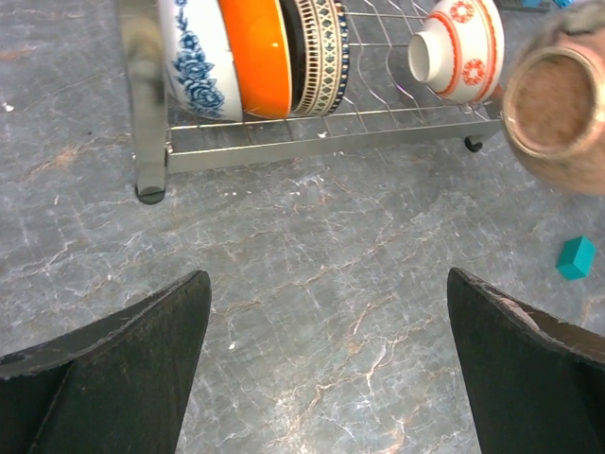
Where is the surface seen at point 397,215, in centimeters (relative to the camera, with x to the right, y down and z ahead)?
(10.0, -1.2, 42.5)

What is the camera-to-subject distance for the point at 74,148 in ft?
1.12

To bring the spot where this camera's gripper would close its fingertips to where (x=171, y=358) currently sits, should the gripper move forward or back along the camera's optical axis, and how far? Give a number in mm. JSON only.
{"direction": "back", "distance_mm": 35}

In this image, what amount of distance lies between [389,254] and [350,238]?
45 mm

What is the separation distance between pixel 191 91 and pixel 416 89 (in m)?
0.32

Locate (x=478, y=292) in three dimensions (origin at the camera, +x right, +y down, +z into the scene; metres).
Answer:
(0.050, 0.019, 0.113)

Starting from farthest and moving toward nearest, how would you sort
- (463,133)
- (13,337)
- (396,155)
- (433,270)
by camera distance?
(463,133)
(396,155)
(433,270)
(13,337)

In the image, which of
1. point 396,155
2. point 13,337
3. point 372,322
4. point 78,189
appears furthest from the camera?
point 396,155

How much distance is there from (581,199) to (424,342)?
0.35m

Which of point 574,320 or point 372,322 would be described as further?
point 574,320

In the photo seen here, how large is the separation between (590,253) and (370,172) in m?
0.30

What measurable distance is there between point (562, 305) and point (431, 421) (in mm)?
232

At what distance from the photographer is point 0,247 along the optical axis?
0.992ft

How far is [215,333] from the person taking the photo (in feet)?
1.08

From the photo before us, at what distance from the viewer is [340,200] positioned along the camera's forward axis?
0.41 metres

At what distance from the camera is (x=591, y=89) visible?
21.7 centimetres

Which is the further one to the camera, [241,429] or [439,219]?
[439,219]

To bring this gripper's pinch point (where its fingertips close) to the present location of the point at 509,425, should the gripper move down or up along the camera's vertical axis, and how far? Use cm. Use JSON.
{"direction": "down", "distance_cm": 2.8}

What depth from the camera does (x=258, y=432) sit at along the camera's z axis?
0.32 meters

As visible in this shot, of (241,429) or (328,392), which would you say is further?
(328,392)

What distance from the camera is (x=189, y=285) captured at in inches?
5.11

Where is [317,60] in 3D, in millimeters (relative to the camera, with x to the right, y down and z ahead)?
(11, -122, 298)

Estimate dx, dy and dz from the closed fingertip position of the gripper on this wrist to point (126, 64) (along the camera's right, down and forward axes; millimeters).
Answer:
(-98, -101, 64)

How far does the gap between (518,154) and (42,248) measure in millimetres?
347

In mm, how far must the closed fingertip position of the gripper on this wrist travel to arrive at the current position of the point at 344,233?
251

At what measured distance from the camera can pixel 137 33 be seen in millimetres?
202

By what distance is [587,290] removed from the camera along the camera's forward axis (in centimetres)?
48.4
